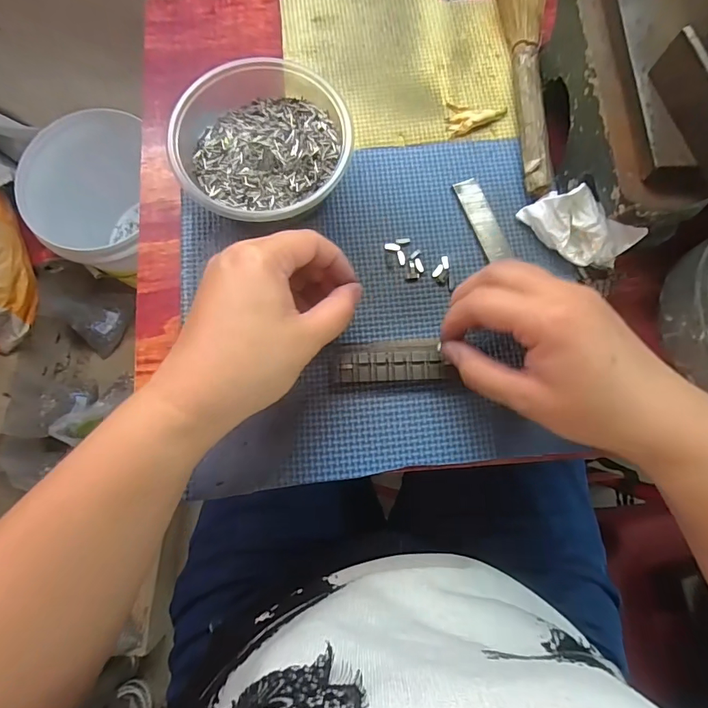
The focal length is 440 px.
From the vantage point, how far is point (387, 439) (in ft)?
0.920

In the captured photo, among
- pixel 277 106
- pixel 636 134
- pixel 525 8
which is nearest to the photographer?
pixel 636 134

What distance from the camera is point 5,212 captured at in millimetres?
748

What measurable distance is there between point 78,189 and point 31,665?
782mm

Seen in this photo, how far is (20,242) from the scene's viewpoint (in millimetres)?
769

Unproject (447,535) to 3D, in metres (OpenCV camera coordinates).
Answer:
(0.084, 0.164, 0.394)

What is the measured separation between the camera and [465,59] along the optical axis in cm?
34.7

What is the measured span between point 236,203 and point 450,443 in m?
0.208

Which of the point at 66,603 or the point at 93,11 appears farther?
the point at 93,11

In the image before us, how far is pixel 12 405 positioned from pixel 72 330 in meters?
0.206

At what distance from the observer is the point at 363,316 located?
29.8cm

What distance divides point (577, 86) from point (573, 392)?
0.211m

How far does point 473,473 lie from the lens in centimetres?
39.2

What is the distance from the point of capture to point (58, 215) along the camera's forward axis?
75.3 centimetres

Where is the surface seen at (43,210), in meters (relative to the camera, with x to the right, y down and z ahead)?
(-0.526, -0.243, 0.740)

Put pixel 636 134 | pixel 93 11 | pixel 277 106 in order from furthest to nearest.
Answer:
1. pixel 93 11
2. pixel 277 106
3. pixel 636 134

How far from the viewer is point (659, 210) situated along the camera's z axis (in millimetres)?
249

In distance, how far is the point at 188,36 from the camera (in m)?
0.362

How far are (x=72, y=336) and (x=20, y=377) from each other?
6.56 inches

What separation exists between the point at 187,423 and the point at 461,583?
235 mm

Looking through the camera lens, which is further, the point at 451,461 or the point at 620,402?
the point at 451,461

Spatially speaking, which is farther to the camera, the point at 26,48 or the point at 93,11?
the point at 26,48

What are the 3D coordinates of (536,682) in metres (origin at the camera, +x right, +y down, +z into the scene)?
(0.075, 0.134, 0.178)
